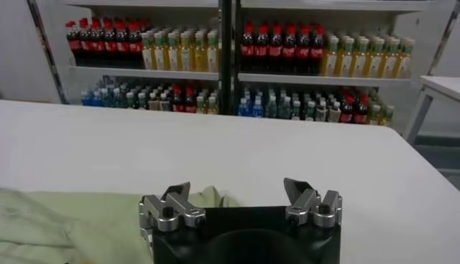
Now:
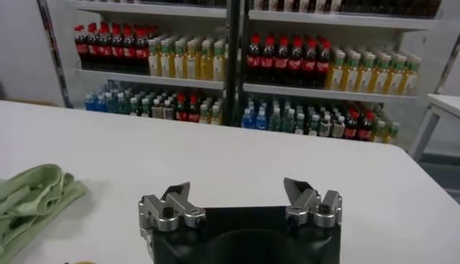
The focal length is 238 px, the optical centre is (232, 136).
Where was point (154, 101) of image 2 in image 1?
[151, 95]
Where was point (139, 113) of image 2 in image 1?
[135, 107]
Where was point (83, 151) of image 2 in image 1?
[84, 146]
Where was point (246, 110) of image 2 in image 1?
[242, 100]
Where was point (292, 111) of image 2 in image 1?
[288, 99]
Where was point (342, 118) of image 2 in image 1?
[337, 104]
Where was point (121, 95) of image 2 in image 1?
[117, 90]
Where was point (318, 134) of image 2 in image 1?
[314, 120]
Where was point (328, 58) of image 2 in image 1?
[322, 44]
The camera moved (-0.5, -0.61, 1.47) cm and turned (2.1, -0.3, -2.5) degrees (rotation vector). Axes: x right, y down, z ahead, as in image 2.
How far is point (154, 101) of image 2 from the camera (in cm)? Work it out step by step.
In image 1: (151, 95)
Lens distortion: small
Corrected for the turn = (151, 95) rotated by (-2.1, 0.3, 2.5) degrees = (155, 101)
Shift in x = 155 - 154 = 1 px, too small to triangulate
Estimated depth ≈ 141.4 cm
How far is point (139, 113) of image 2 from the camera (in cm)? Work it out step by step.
In image 1: (135, 107)
Lens distortion: small
Corrected for the turn = (135, 107) rotated by (-2.1, 0.3, 2.5) degrees = (138, 112)
Shift in x = 138 - 139 = -1 px, too small to triangulate
Estimated depth ≈ 145.8 cm
